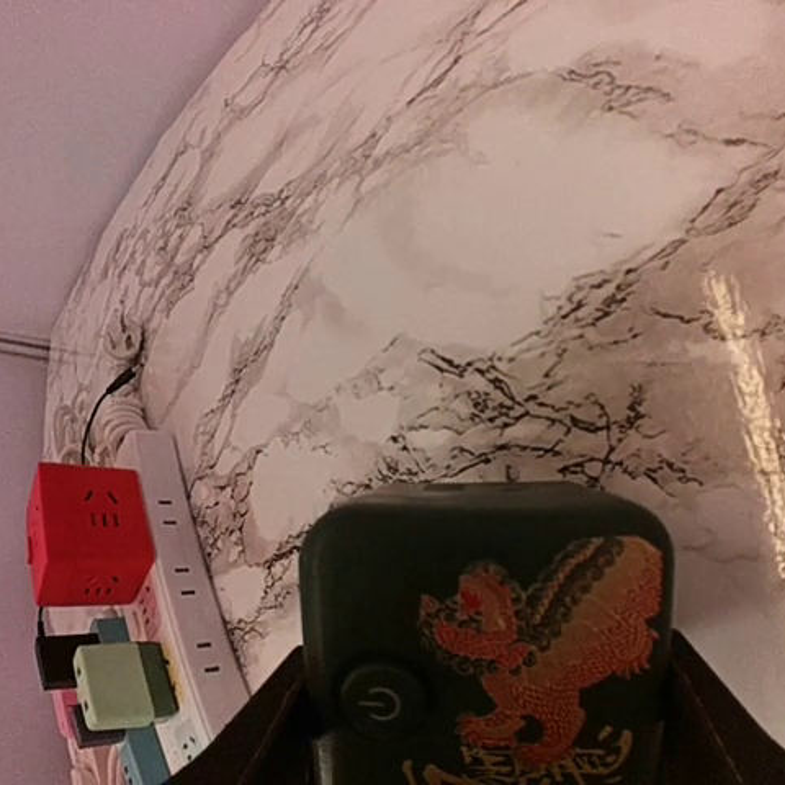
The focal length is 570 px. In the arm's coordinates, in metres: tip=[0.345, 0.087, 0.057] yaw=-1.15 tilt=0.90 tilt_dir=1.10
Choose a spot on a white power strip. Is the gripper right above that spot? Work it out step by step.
White power strip: at (175, 612)
Going straight down, the gripper lands at: (475, 674)
Gap right in the picture ≈ -0.207 m
Gap up in the picture ≈ -0.026 m (measured parallel to the ground, though from here the point appears above the landing spot)
Picture right, in the arm's axes = (cos(yaw), sin(yaw)) = (cos(-1.15), sin(-1.15)) = (0.408, -0.913)
Picture up, in the arm's axes = (-sin(yaw), cos(yaw)) = (0.913, 0.408)
Move = gap right * picture right + gap up * picture up = -0.207 * (0.408, -0.913) + (-0.026) * (0.913, 0.408) = (-0.108, 0.178) m
Goal = tip + move = (0.345, 0.087) + (-0.108, 0.178) = (0.237, 0.265) m
Distance to move = sqrt((-0.108)^2 + 0.178^2) = 0.208 m
Lined up (within 0.02 m)? 0.208 >= 0.02, so no
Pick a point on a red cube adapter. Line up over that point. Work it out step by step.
Red cube adapter: at (92, 551)
Going straight down, the gripper lands at: (475, 674)
Gap right in the picture ≈ -0.224 m
Gap up in the picture ≈ 0.002 m
Picture right, in the arm's axes = (cos(yaw), sin(yaw)) = (cos(-1.15), sin(-1.15)) = (0.408, -0.913)
Picture up, in the arm's axes = (-sin(yaw), cos(yaw)) = (0.913, 0.408)
Move = gap right * picture right + gap up * picture up = -0.224 * (0.408, -0.913) + 0.002 * (0.913, 0.408) = (-0.090, 0.205) m
Goal = tip + move = (0.345, 0.087) + (-0.090, 0.205) = (0.255, 0.292) m
Distance to move = sqrt((-0.090)^2 + 0.205^2) = 0.224 m
Lined up before the move (within 0.02 m)? 0.224 >= 0.02, so no
